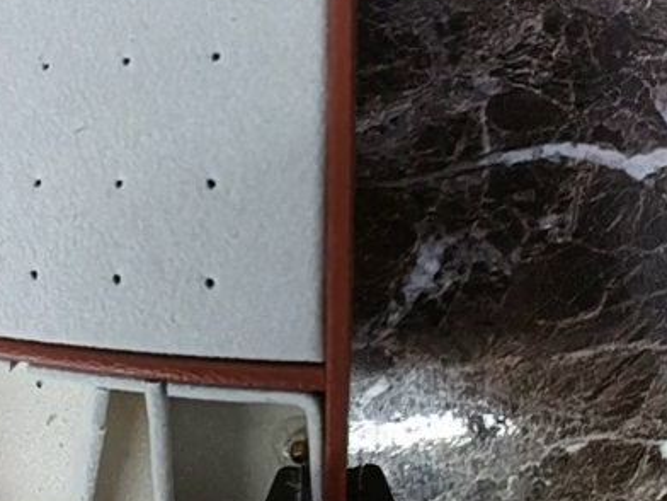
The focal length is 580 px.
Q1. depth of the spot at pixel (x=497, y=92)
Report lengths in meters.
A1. Seen from the camera, the spot at pixel (x=497, y=92) lies at a depth of 0.145 meters.

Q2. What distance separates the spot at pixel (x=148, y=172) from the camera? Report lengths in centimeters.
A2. The spot at pixel (x=148, y=172) is at a depth of 8.1 centimeters.

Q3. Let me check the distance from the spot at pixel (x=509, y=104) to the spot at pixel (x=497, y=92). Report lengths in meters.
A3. The real-world distance between the spot at pixel (x=509, y=104) and the spot at pixel (x=497, y=92) is approximately 0.004 meters.

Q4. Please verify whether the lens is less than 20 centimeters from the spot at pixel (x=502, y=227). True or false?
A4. true

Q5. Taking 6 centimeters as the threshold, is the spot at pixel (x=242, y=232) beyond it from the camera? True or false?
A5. true

